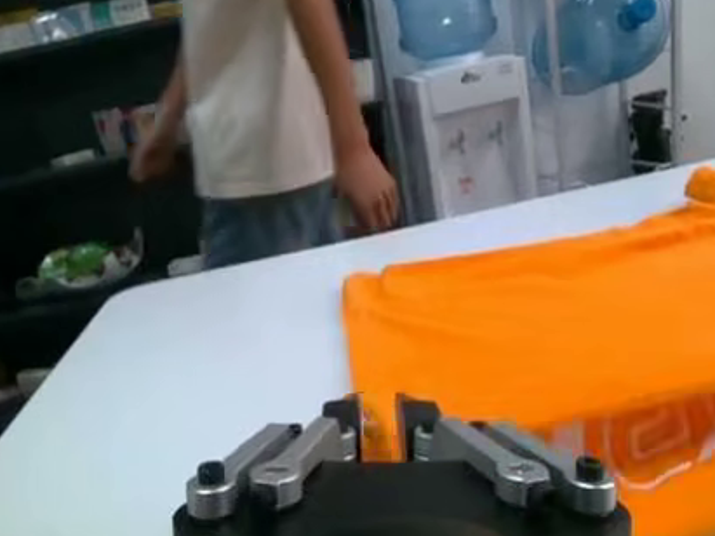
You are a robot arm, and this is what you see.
What's the z-distance of point <418, 113> from the camera?
around 150.2 cm
With point <138, 451> as zero, what's the depth of point <108, 289>?
around 133.9 cm
Calculate the distance from point <108, 289> to point <314, 284>.
around 134.2 cm
Looking at this photo, is point <314, 284> farther from the camera than point <510, 157>?
no
From where the camera is, is point <637, 268> the more distant one compared to point <477, 244>?
no
